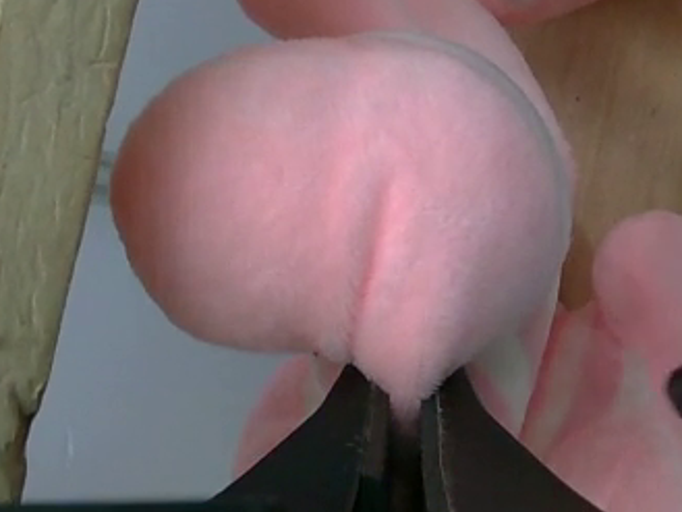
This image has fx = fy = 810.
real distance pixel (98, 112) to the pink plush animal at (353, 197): 3 centimeters
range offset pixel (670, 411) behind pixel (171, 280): 7 centimeters
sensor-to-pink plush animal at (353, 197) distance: 11 centimeters
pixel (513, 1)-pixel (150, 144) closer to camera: pixel (150, 144)
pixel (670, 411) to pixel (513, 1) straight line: 12 centimeters
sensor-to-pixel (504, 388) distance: 15 centimeters
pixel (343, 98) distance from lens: 11 centimeters
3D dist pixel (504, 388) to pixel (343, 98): 7 centimeters
